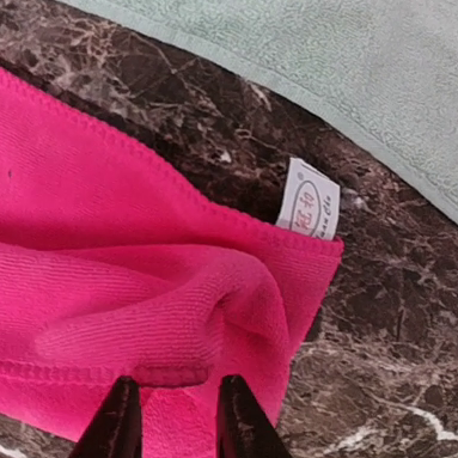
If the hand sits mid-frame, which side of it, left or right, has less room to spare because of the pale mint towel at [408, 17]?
Right.
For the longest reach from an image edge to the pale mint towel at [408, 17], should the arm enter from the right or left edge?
Left.
